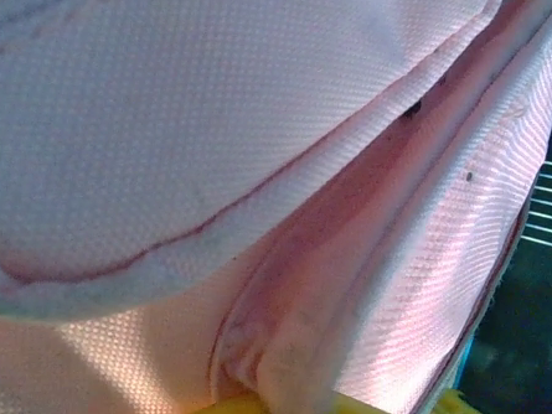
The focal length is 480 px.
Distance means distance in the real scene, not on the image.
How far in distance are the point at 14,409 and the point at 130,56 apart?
0.057m

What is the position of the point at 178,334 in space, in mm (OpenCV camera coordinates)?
(-19, 24, 91)

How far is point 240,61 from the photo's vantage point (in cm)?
8.6

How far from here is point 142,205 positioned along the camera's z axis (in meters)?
0.077

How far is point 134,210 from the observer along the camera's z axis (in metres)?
0.076

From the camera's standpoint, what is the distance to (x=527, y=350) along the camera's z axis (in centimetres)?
68.2

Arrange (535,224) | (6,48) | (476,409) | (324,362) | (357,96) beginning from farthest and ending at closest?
(535,224) > (476,409) > (357,96) > (324,362) > (6,48)

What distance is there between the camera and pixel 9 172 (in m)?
0.065

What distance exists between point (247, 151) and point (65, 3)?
1.44 inches

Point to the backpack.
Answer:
[263,128]

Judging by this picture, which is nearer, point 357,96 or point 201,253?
point 201,253

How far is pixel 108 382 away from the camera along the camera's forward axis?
0.084 m

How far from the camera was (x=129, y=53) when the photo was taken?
0.245 feet

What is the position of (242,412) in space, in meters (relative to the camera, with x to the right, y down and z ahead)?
(-0.006, 0.034, 0.078)

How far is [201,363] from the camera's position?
98 mm

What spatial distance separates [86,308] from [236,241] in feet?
0.093

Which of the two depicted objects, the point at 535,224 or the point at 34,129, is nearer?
the point at 34,129
